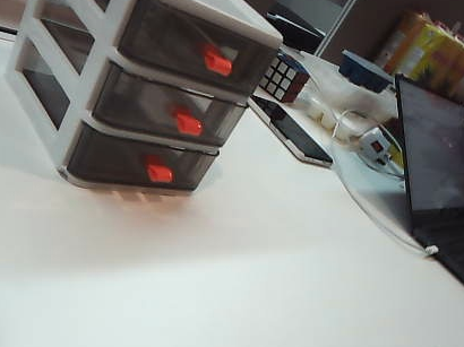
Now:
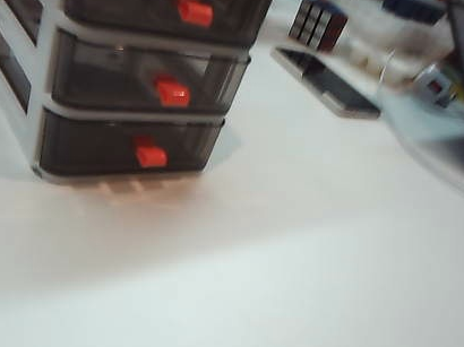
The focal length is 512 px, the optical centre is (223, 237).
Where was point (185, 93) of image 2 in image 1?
[200, 125]
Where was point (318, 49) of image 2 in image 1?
[282, 100]
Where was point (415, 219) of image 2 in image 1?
[358, 254]
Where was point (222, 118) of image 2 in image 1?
[217, 149]
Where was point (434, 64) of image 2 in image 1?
[377, 127]
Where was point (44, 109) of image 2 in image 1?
[82, 122]
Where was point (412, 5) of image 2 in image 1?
[364, 73]
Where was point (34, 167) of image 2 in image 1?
[60, 170]
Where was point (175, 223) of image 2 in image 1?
[173, 231]
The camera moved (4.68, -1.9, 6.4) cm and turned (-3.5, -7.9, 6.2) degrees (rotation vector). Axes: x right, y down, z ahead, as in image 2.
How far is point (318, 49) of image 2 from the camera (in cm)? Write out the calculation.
Same point in image 1: (282, 100)
Lens distortion: small
Corrected for the turn = (282, 100) rotated by (3.5, 7.9, -6.2) degrees = (339, 52)
Parallax in x = 339 - 318 = 21 px
Pixels from centre = 339 - 223 = 116 px
Depth = (focal length · move right - pixels from centre · move ahead) / parallax = (512 · 4.68 - 116 · 6.4) / 21 = (2396.16 - 742.4) / 21 = 1653.76 / 21 = 78.8 cm
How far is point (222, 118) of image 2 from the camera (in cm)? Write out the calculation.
Same point in image 1: (217, 149)
Lens distortion: small
Corrected for the turn = (217, 149) rotated by (3.5, 7.9, -6.2) degrees = (277, 113)
Parallax in x = 277 - 222 = 55 px
Pixels from centre = 277 - 223 = 54 px
Depth = (focal length · move right - pixels from centre · move ahead) / parallax = (512 · 4.68 - 54 · 6.4) / 55 = (2396.16 - 345.6) / 55 = 2050.56 / 55 = 37.3 cm
